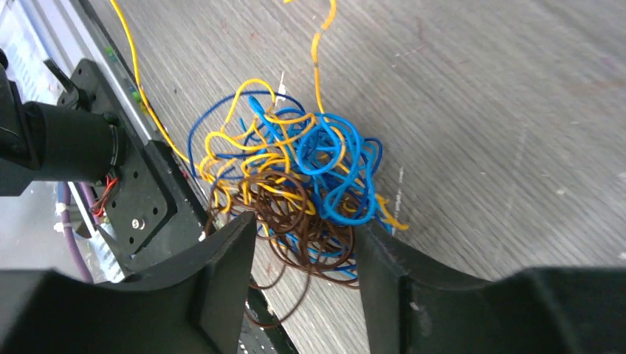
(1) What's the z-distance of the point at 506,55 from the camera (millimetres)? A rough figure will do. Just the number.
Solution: 158
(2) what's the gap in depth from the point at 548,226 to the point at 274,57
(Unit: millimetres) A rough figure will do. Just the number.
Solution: 74
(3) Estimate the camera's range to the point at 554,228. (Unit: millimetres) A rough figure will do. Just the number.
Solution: 147
